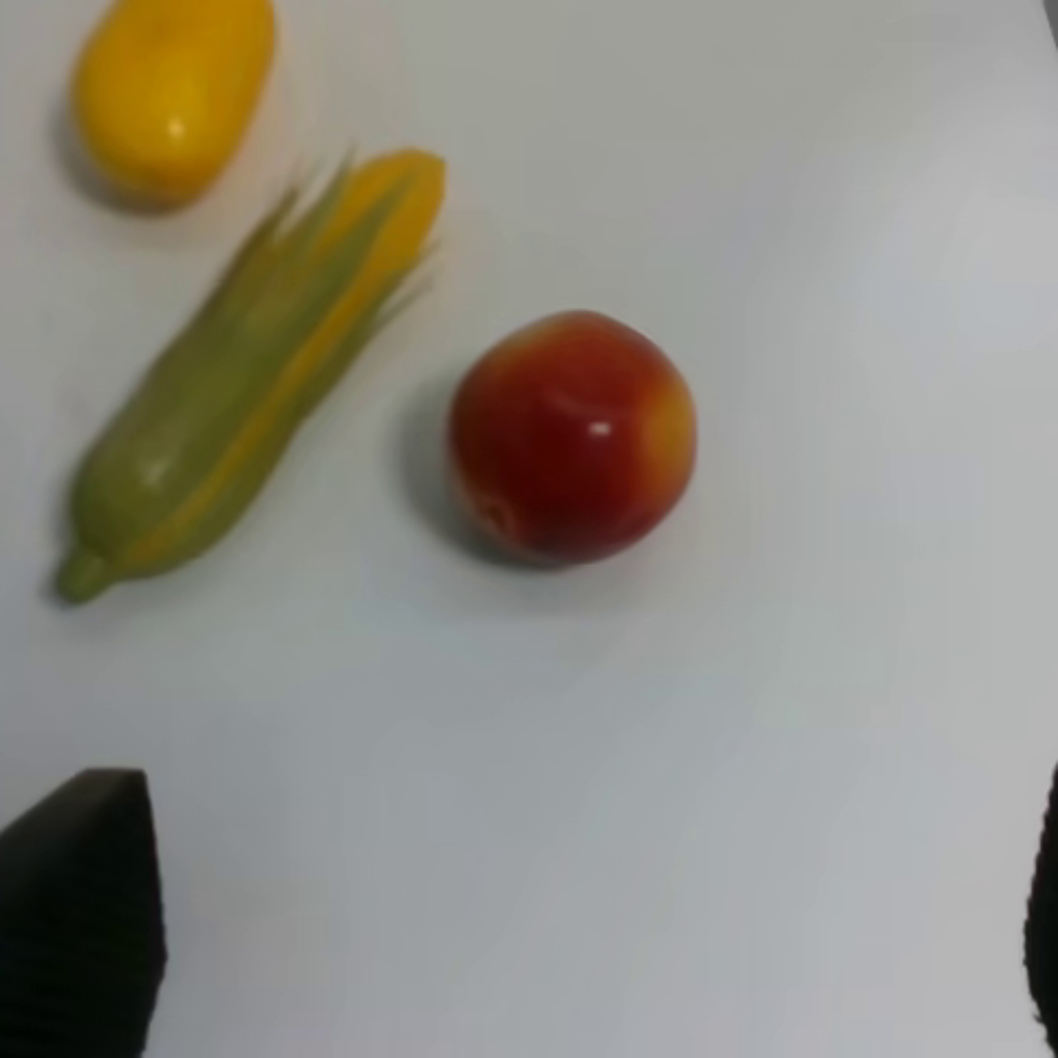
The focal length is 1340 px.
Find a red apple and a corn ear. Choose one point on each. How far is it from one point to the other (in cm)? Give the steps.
Red apple: pixel (574, 437), depth ≈ 39.0 cm
Corn ear: pixel (247, 375), depth ≈ 42.5 cm
Offset in the image plane ≈ 10.5 cm
Depth offset = 42.5 - 39.0 = 3.5 cm
Straight-line distance = √(offset in the image plane² + depth offset²) = √(10.5² + 3.5²) = 11.1 cm
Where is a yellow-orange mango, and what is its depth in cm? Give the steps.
Position in the image: (173, 91)
Opposite edges: (71, 104), (256, 104)
Size in the image = 256 - 71 = 185 px
Physical size ≈ 6.3 cm
Distance = focal length × physical size / size in the image = 1340 × 6.3 / 185 = 45.6 cm
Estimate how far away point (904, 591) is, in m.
0.46
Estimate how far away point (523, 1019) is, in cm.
38.4
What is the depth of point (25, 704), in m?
0.41
